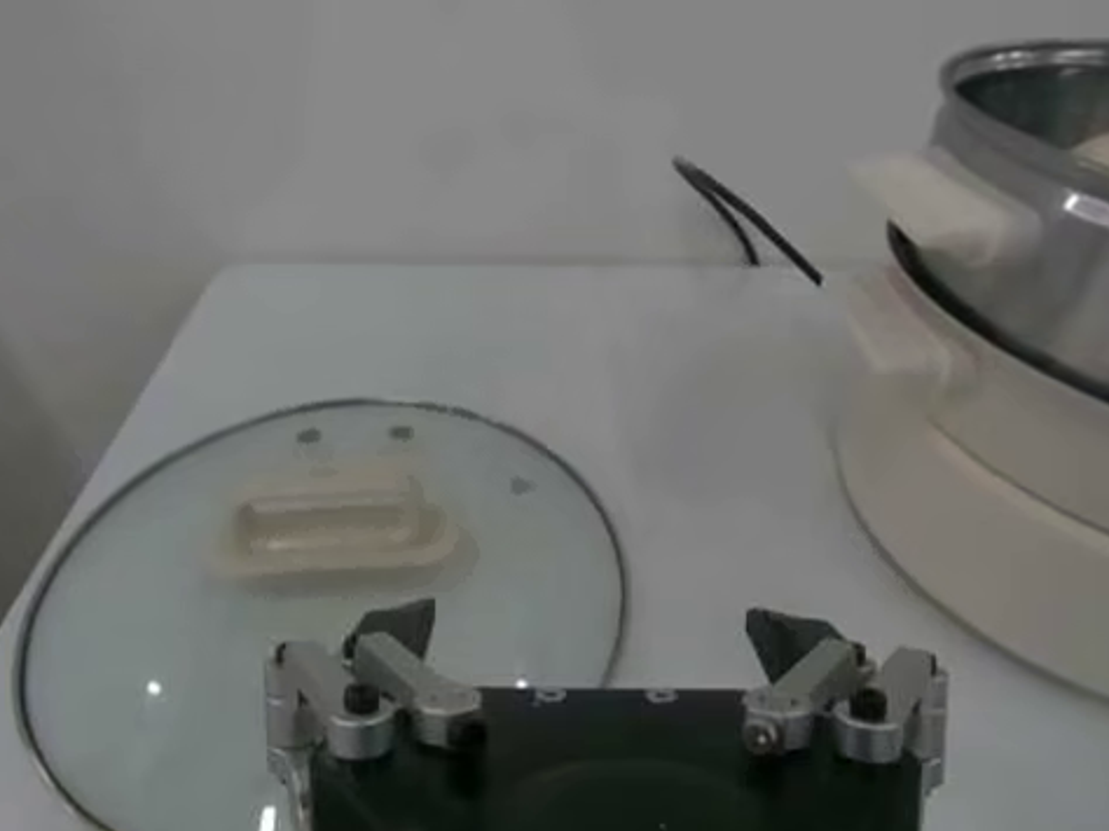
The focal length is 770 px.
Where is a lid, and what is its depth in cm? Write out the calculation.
Location: (352, 506)
Edges: (30, 748), (574, 474)
Apparent size = √((574 - 30)² + (748 - 474)²) = 609 px
True size ≈ 28.2 cm
Depth = focal length · true size / apparent size = 770 · 28.2 / 609 = 35.7 cm
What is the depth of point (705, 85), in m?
0.575
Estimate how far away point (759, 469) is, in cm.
46.9
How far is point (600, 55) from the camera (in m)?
0.558
